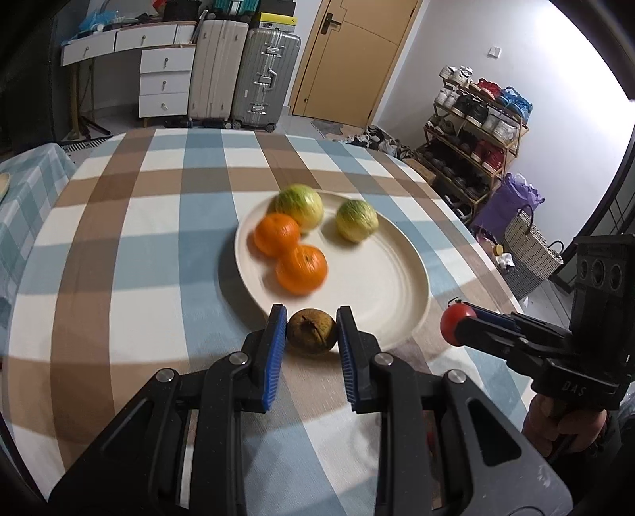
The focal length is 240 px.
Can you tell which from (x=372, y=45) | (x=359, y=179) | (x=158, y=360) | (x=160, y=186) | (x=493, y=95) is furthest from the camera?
(x=372, y=45)

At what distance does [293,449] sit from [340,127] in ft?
8.259

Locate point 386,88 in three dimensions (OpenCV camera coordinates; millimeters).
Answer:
(805, -1715, 2120)

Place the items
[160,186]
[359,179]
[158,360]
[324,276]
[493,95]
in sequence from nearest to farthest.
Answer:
[158,360], [324,276], [160,186], [359,179], [493,95]

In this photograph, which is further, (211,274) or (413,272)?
(413,272)

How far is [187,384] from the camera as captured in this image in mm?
69

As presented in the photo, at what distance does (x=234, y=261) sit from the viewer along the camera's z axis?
0.218 metres

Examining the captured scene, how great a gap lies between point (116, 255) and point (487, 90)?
183.1cm

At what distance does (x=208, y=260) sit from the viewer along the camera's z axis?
8.23 inches

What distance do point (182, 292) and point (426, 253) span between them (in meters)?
0.304

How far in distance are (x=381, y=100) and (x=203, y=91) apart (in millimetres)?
1876

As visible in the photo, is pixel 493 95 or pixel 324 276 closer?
pixel 324 276

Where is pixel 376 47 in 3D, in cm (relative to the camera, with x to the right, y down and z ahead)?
(63.7, -196.1, 171.7)

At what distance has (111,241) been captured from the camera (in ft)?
0.599

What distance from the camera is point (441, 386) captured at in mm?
66

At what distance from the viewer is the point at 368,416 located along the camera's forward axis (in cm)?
15.1

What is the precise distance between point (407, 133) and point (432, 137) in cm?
45.8

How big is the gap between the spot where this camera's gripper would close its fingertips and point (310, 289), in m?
0.065

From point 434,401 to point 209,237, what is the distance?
226mm

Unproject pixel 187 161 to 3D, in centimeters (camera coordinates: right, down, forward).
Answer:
(-18.0, -12.8, 30.8)

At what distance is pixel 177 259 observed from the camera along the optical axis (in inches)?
7.82

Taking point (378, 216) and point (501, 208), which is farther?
point (501, 208)

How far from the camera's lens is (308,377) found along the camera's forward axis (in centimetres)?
16.4

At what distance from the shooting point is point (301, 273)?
18.8cm

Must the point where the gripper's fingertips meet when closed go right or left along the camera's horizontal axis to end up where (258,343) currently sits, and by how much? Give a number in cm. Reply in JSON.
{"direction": "left", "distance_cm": 2.2}

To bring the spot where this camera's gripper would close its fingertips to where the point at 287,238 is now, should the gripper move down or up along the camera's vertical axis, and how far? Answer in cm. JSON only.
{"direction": "up", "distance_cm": 4.3}

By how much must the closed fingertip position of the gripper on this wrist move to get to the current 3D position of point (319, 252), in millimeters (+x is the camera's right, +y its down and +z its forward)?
(7, -32, 74)
